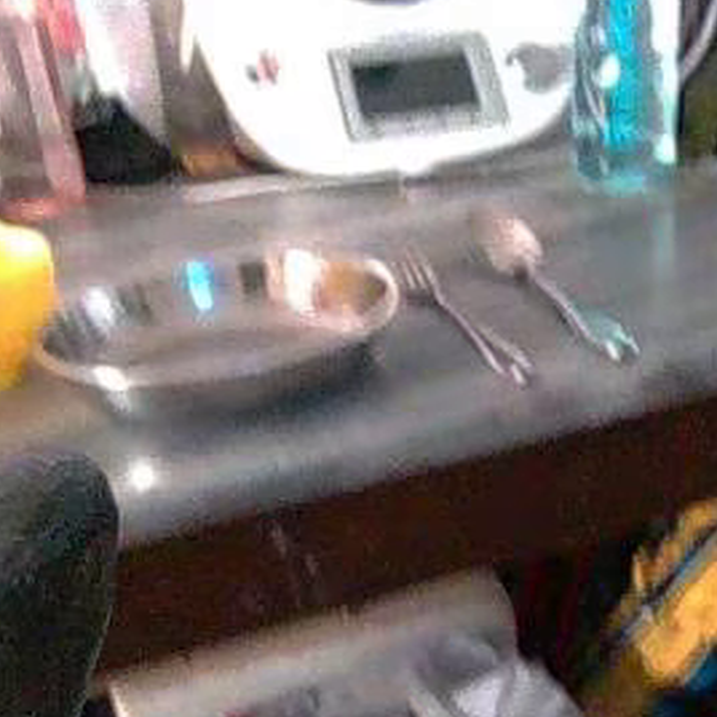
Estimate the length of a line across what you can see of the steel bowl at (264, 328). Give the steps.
True size ≈ 15.1 cm
Edge pixels: (35, 354), (394, 314)
Size in pixels = √((394 - 35)² + (354 - 314)²) = 361 px
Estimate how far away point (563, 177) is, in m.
0.776
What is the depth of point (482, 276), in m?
0.580
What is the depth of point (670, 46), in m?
0.704
